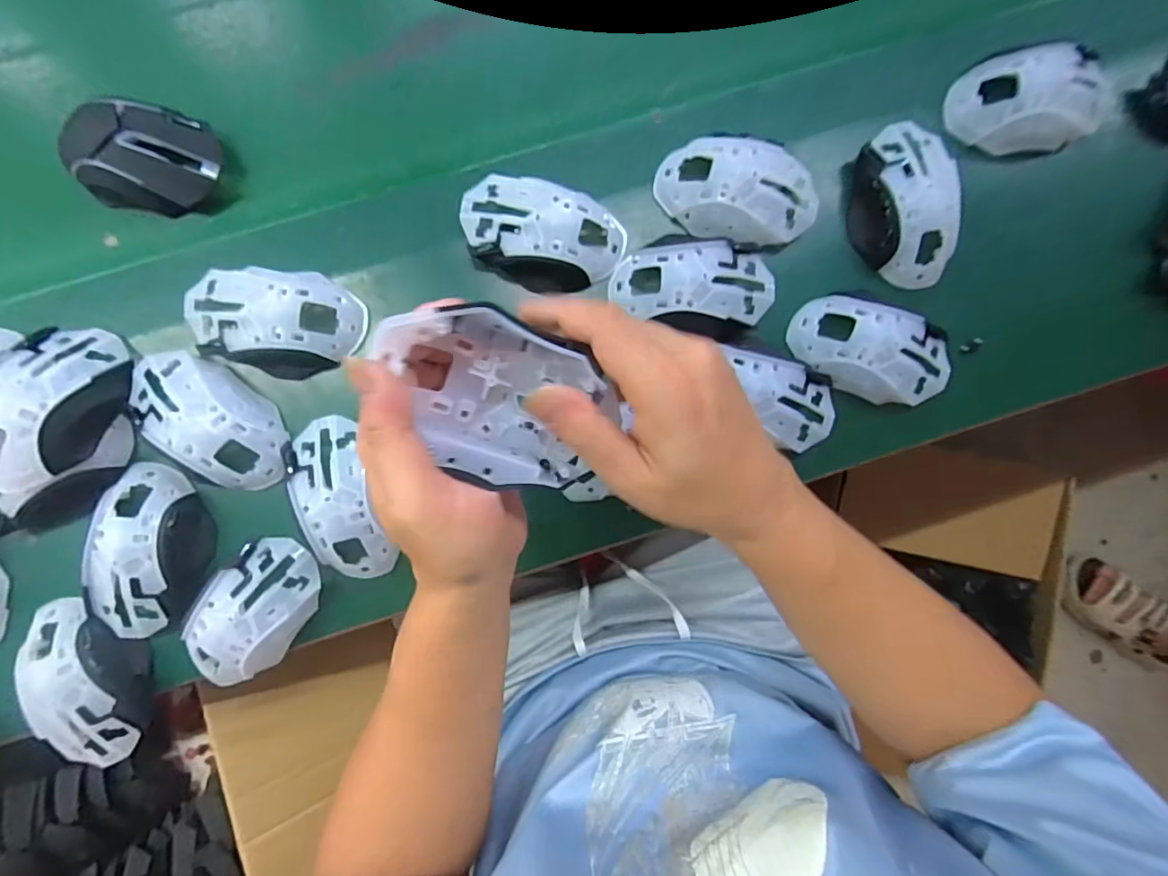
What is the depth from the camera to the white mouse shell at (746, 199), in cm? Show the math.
Edge pixels: (655, 173), (818, 212)
Actual size across the line of sight ≈ 12.4 cm
Size in pixels = √((818 − 655)² + (212 − 173)²) = 168 px
Focal length ≈ 520 px
Depth = focal length × actual size ÷ size in pixels = 520 × 12.4 ÷ 168 = 38.4 cm
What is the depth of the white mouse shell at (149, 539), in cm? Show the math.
Edge pixels: (148, 461), (148, 639)
Actual size across the line of sight ≈ 12.3 cm
Size in pixels = 639 − 461 = 178 px
Depth = focal length × actual size ÷ size in pixels = 520 × 12.3 ÷ 178 = 35.9 cm
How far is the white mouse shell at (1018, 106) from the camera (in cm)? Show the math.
Edge pixels: (943, 124), (1110, 82)
Actual size across the line of sight ≈ 13.7 cm
Size in pixels = √((1110 − 943)² + (124 − 82)²) = 172 px
Depth = focal length × actual size ÷ size in pixels = 520 × 13.7 ÷ 172 = 41.4 cm
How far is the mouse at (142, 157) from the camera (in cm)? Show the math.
Edge pixels: (58, 141), (224, 172)
Actual size across the line of sight ≈ 12.0 cm
Size in pixels = √((224 − 58)² + (172 − 141)²) = 169 px
Depth = focal length × actual size ÷ size in pixels = 520 × 12.0 ÷ 169 = 36.9 cm
